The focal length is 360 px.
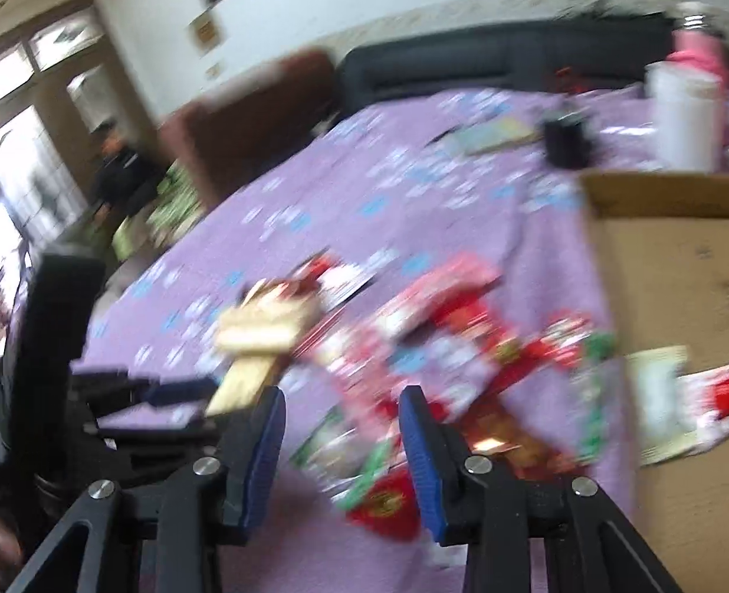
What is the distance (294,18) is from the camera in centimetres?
158.3

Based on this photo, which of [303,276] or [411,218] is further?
[411,218]

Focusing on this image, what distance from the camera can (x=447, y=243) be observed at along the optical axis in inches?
11.17

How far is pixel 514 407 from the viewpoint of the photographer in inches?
6.66

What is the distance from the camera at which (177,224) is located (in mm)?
1736

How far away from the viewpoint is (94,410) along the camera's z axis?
0.156 metres

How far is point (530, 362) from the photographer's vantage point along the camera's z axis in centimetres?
18.2

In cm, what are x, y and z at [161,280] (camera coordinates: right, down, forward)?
(-24.7, -2.0, 39.2)

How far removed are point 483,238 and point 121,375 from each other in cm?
27.9

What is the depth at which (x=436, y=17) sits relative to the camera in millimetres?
1284

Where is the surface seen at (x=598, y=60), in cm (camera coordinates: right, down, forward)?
(85.6, -84.1, 89.1)

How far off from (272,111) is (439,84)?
72.5 cm

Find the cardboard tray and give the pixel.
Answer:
(670, 199)

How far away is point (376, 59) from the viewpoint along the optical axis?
4.562ft

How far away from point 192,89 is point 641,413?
3.161 meters

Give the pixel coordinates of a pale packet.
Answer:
[659, 400]

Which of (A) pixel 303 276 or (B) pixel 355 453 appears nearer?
(B) pixel 355 453

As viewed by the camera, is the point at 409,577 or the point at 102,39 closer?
the point at 409,577

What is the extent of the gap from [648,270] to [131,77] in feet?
12.216
